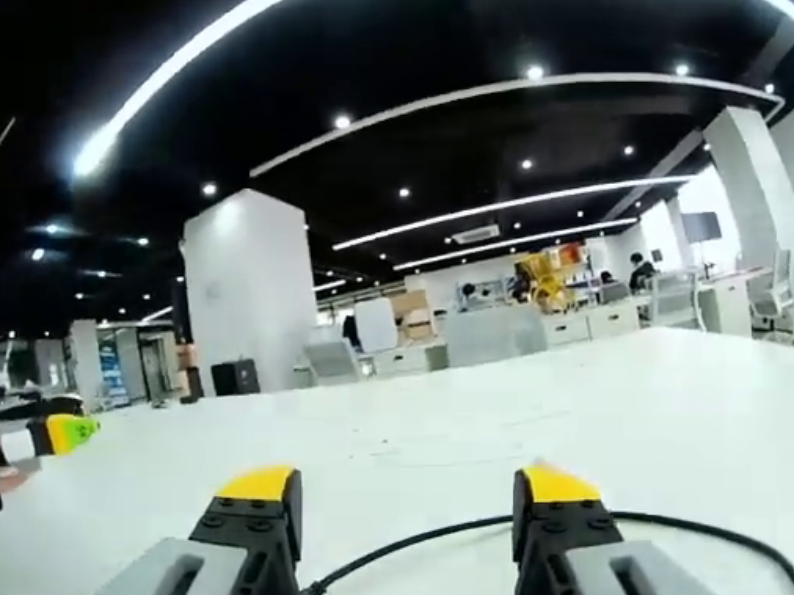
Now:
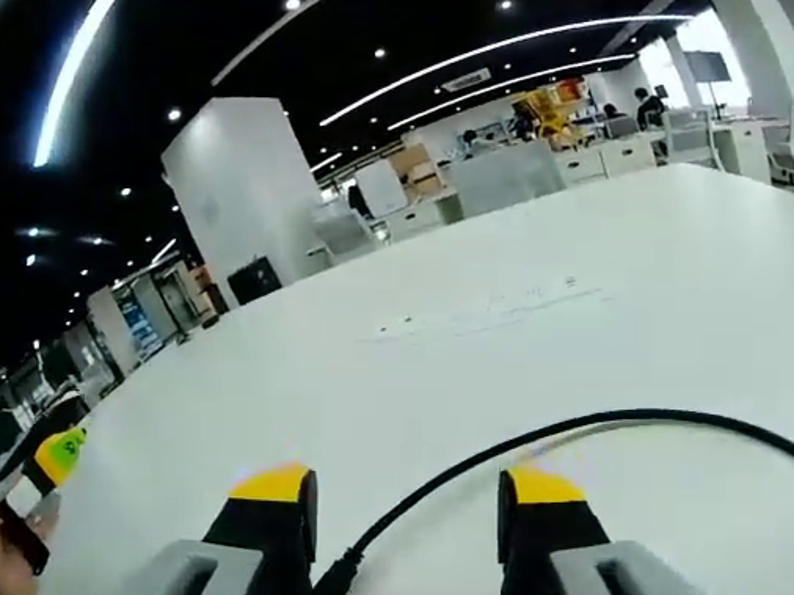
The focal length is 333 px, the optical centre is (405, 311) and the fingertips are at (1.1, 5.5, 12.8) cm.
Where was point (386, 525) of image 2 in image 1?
[351, 570]
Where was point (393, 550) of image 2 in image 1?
out of view
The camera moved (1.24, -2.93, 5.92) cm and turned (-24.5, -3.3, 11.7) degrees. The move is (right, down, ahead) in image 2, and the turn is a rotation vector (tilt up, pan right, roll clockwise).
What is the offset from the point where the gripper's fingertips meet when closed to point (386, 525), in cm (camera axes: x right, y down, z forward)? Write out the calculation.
Same point in image 1: (351, 570)
Lens distortion: too large to triangulate
Depth ≈ 14.0 cm
Right of the camera ≈ -0.9 cm
Down from the camera ≈ 10.6 cm
From the fingertips = (right, down, depth) - fingertips = (-0.9, 10.6, 14.0) - (1.1, 5.5, 12.8) = (-2.0, 5.1, 1.2) cm
Would closing now pinch that exact spot? no
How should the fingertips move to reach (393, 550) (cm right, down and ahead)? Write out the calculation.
Same point in image 1: out of view, so can't triangulate
Depth ≈ 14.0 cm
Right of the camera ≈ -0.6 cm
Down from the camera ≈ 12.4 cm
From the fingertips = (right, down, depth) - fingertips = (-0.6, 12.4, 14.0) - (1.1, 5.5, 12.8) = (-1.7, 6.9, 1.2) cm
Would closing now pinch that exact spot? no
